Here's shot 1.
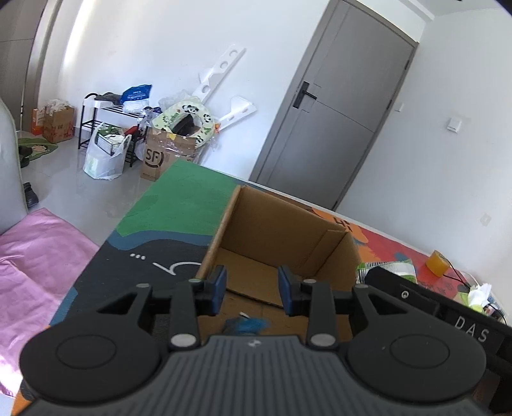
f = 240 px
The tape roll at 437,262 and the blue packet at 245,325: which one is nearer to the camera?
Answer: The blue packet, it seems.
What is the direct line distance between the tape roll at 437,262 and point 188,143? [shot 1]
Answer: Somewhere around 155cm.
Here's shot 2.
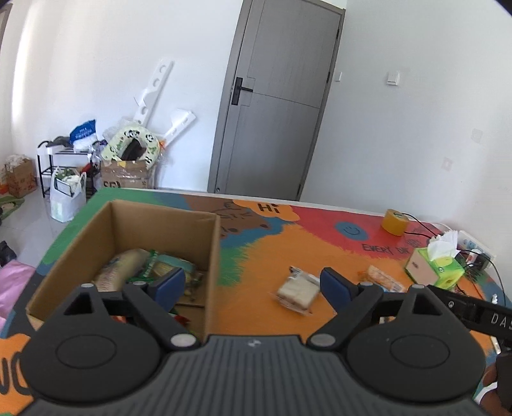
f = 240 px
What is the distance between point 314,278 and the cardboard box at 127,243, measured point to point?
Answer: About 27cm apart.
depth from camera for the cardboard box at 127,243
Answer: I'd estimate 30cm.
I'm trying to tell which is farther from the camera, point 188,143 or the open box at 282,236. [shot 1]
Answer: Farther: point 188,143
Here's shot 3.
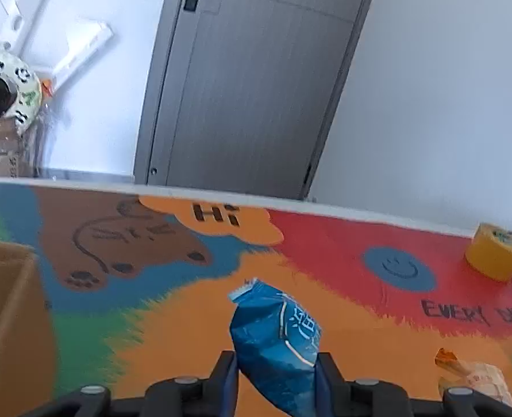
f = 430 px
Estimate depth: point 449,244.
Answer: The camera is 57cm from point 449,244.
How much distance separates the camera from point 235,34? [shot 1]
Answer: About 140cm from the camera.
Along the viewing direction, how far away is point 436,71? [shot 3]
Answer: 127cm.
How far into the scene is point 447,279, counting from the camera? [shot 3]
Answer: The depth is 48cm.
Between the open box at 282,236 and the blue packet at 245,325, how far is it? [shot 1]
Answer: roughly 12cm
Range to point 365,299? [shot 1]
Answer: Its depth is about 8cm.
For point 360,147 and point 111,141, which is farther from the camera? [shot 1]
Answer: That would be point 360,147.
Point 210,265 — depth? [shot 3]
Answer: 39cm, roughly.
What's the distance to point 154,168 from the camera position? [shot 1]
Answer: 164cm from the camera.
